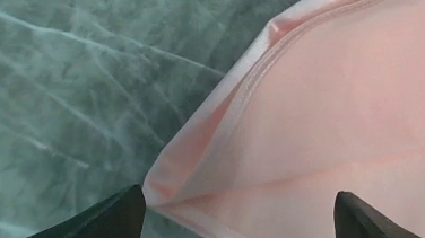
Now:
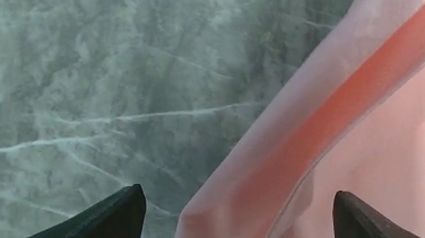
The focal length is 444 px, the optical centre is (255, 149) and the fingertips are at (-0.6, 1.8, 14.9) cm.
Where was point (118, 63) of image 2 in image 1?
[167, 3]
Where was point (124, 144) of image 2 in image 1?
[147, 71]
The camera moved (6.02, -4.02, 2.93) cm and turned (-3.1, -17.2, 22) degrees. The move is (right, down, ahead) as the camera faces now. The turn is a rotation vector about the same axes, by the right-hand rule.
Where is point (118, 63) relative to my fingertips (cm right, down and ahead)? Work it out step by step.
Match in image 1: (167, 3)
Lens distortion: small
Corrected for the turn = (167, 3) rotated by (3.1, 17.2, -22) degrees = (246, 0)
Shift in x = 246 - 118 = 128 px
Pixels from centre = 246 - 255 = -9 px
Depth = (focal length * move right - pixels from centre * move ahead) / shift = (444 * 6.02 - (-9) * 2.93) / 128 = (2672.88 - (-26.37)) / 128 = 2699.25 / 128 = 21.1 cm
Right of the camera = (x - centre x) * depth / focal length = (118 - 255) * 21.1 / 444 = -6.5 cm
Down from the camera = (y - centre y) * depth / focal length = (63 - 149) * 21.1 / 444 = -4.1 cm
Offset = (right, down, depth) - fingertips = (-6.5, -4.1, 21.1) - (-0.6, 1.8, 14.9) = (-5.9, -5.9, 6.2) cm
Is that point where the fingertips would close? no
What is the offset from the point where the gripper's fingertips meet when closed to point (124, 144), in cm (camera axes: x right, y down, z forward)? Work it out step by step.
Match in image 1: (147, 71)
Lens distortion: small
Corrected for the turn = (147, 71) rotated by (3.1, 17.2, -22) degrees = (254, 70)
Shift in x = 254 - 124 = 130 px
Pixels from centre = 254 - 255 = -1 px
Depth = (focal length * move right - pixels from centre * move ahead) / shift = (444 * 6.02 - (-1) * 2.93) / 130 = (2672.88 - (-2.93)) / 130 = 2675.81 / 130 = 20.6 cm
Right of the camera = (x - centre x) * depth / focal length = (124 - 255) * 20.6 / 444 = -6.1 cm
Down from the camera = (y - centre y) * depth / focal length = (144 - 149) * 20.6 / 444 = -0.2 cm
Offset = (right, down, depth) - fingertips = (-6.1, -0.2, 20.6) - (-0.6, 1.8, 14.9) = (-5.5, -2.0, 5.7) cm
Is that point where the fingertips would close? no
